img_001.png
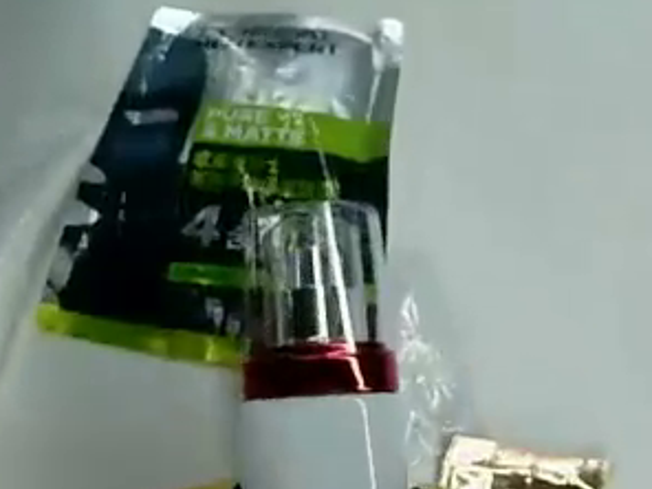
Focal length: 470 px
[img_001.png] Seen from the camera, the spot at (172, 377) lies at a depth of 14 cm.
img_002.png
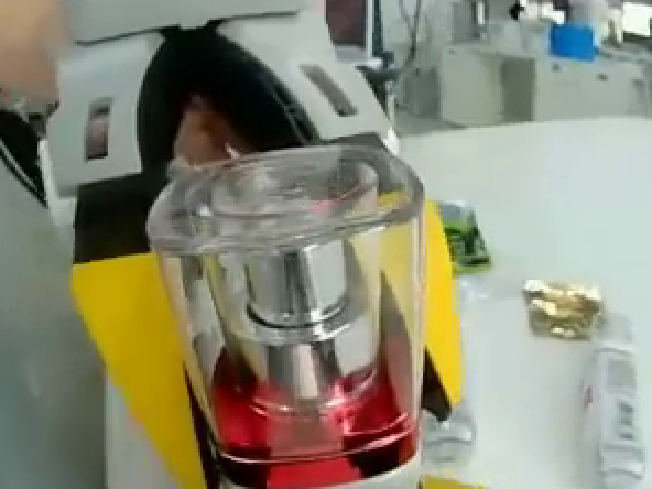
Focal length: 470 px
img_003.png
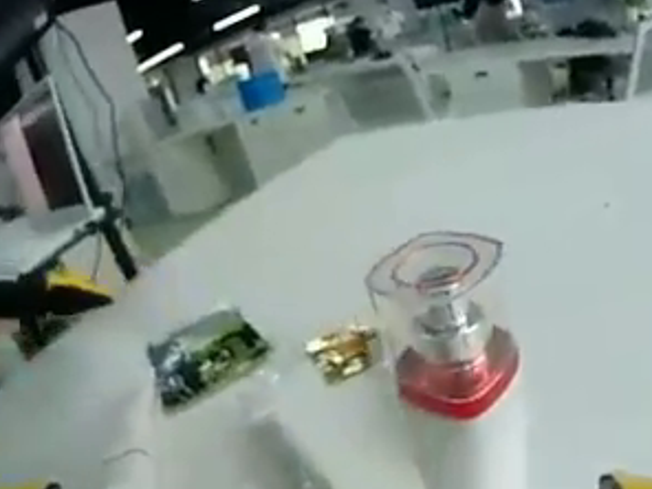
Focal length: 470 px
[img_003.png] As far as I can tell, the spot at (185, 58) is 531 cm from the camera.
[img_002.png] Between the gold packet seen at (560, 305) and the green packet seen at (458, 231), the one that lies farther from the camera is the green packet.
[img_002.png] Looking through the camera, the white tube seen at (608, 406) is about 18 cm away.
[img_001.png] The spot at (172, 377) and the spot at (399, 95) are 14 cm apart.
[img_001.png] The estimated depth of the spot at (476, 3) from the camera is 22 cm.
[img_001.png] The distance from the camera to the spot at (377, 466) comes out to 9 cm.
